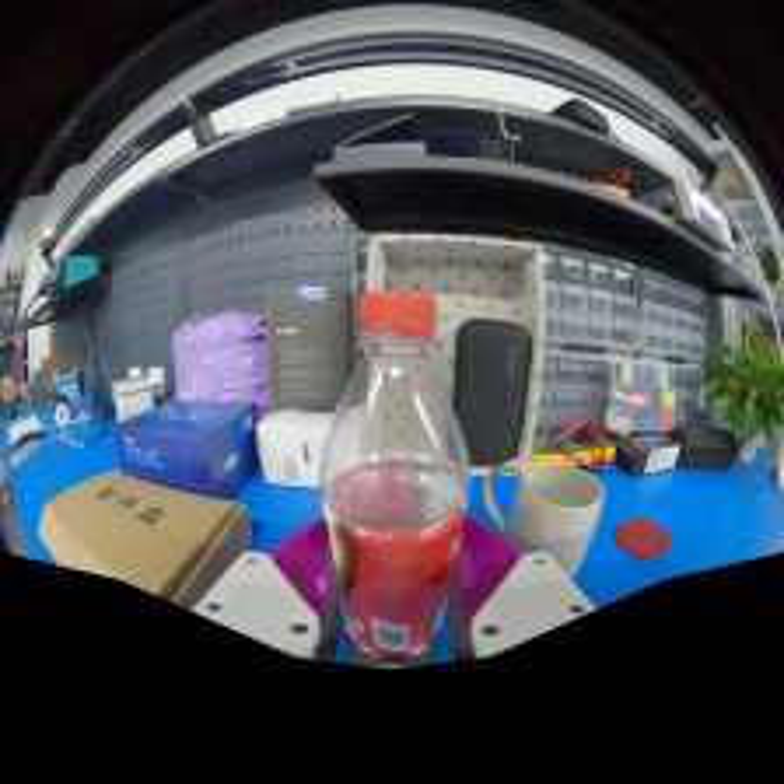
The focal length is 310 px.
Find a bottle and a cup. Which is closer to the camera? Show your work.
Bottle: at (397, 470), depth ≈ 9.4 cm
Cup: at (558, 509), depth ≈ 18.2 cm
Depths: 9.4 < 18.2
Answer: bottle
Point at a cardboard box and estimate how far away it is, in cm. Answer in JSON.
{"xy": [173, 544], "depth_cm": 17.0}
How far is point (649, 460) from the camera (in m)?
0.371
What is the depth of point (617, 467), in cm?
42.8
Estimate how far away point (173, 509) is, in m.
0.218
